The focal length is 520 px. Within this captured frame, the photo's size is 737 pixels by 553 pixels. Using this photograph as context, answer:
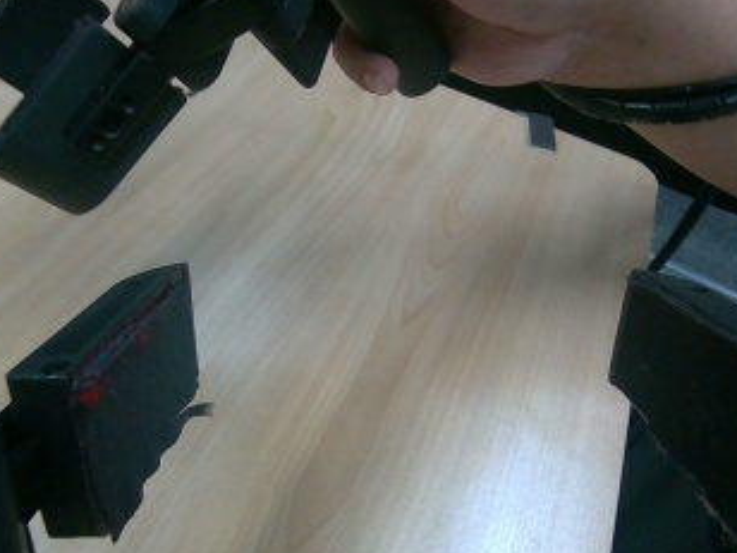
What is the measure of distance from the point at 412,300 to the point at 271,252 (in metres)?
0.087

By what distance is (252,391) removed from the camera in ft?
0.822

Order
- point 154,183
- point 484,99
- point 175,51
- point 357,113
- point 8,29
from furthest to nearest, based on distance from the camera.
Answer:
1. point 484,99
2. point 357,113
3. point 154,183
4. point 8,29
5. point 175,51

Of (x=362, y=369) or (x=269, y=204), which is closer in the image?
(x=362, y=369)

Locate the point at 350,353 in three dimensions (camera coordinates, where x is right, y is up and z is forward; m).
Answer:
(-0.010, -0.040, 0.272)

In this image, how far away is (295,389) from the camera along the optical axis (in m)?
0.255

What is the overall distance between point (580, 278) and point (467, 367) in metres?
0.107

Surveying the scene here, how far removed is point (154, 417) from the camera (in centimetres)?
8.2

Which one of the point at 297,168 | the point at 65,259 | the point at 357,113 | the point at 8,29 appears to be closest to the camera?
the point at 8,29

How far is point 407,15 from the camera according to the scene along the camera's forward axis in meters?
0.169

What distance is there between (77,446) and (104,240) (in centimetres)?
26.0

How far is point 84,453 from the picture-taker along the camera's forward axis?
6.4cm

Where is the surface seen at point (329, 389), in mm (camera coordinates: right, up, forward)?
(-20, -56, 258)

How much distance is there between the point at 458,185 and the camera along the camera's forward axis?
0.369m

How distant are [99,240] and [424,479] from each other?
21.9 centimetres

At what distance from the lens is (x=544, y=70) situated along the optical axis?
0.599 feet

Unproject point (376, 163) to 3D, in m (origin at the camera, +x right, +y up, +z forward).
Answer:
(0.006, 0.080, 0.370)

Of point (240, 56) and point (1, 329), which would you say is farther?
point (240, 56)

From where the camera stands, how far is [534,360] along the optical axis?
0.938ft

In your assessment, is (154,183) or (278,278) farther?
(154,183)

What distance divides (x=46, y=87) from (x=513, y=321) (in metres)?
0.256

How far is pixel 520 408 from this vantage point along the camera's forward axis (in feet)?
0.874

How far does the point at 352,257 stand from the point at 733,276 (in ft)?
4.288
